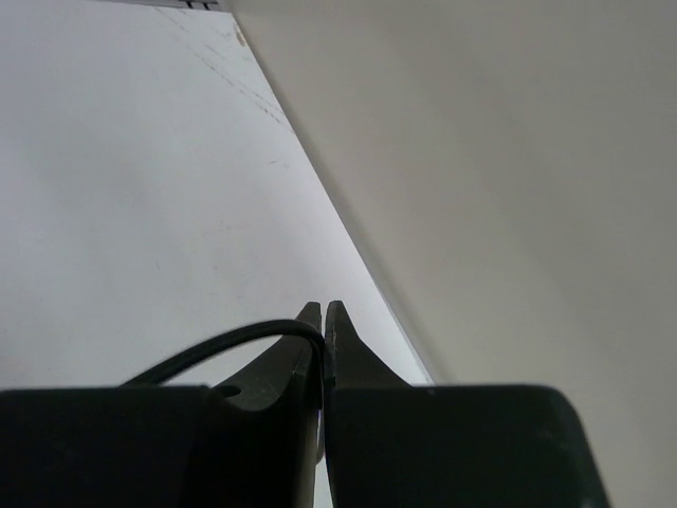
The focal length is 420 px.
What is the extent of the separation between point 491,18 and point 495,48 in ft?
0.09

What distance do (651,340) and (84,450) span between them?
47.6 cm

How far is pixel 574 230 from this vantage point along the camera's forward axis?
1.333 ft

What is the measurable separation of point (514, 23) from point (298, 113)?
1.137 feet

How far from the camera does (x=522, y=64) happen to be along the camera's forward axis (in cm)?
39.7

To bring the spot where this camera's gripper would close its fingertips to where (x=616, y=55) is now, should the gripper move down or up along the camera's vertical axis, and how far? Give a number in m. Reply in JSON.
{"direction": "up", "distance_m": 0.187}

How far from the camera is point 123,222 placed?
1.528 feet

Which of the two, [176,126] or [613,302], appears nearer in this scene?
[613,302]

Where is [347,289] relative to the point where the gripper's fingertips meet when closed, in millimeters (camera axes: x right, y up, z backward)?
(15, -26, -435)

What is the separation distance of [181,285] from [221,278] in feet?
0.15

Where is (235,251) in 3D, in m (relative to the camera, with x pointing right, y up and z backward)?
(-0.131, 0.007, -0.521)

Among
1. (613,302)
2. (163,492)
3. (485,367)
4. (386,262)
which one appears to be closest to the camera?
(163,492)

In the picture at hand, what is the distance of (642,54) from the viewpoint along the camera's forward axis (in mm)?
332

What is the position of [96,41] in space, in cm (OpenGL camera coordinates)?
(-32.0, 28.3, -54.3)

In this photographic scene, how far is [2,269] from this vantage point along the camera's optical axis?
39.0 centimetres

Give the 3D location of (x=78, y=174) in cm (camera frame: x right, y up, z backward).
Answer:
(-29.2, 9.3, -46.2)

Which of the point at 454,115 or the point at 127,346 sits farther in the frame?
the point at 454,115

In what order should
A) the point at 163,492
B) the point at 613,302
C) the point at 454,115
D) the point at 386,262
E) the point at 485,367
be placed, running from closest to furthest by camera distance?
the point at 163,492 < the point at 613,302 < the point at 454,115 < the point at 485,367 < the point at 386,262

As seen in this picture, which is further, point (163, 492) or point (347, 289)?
point (347, 289)

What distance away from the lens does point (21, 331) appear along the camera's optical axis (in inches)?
14.89

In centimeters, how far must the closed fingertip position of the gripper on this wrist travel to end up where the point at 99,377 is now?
34.6

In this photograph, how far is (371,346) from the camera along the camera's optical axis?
565mm

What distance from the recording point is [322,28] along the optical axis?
1.858 ft

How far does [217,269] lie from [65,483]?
48.7 cm

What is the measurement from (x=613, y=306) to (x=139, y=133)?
567 millimetres

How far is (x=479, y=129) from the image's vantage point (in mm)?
447

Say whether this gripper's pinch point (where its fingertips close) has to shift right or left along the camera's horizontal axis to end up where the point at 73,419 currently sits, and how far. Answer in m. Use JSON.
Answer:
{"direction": "left", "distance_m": 0.016}
